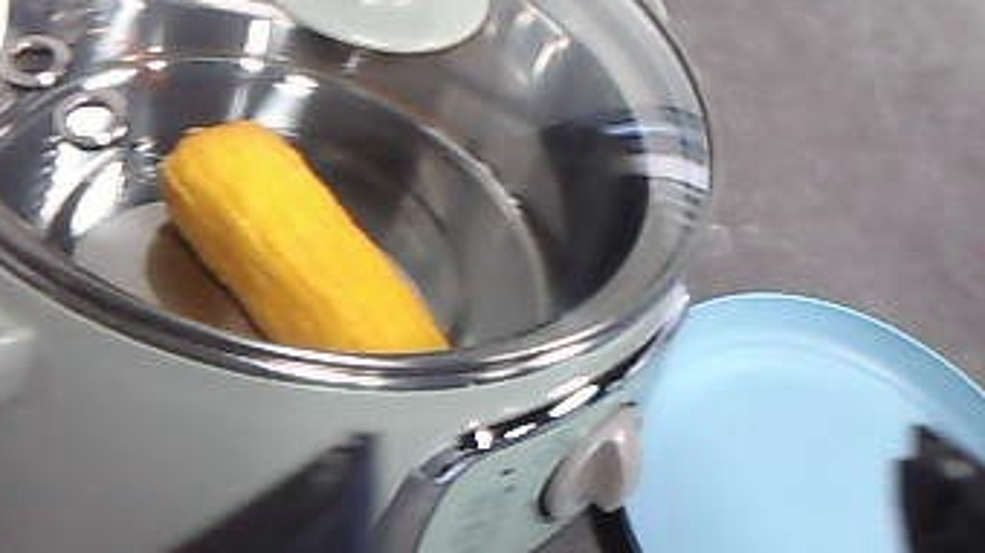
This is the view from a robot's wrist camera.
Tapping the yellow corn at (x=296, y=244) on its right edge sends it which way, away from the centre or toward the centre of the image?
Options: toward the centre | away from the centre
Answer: away from the centre
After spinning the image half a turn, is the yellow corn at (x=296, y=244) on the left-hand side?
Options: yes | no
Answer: no
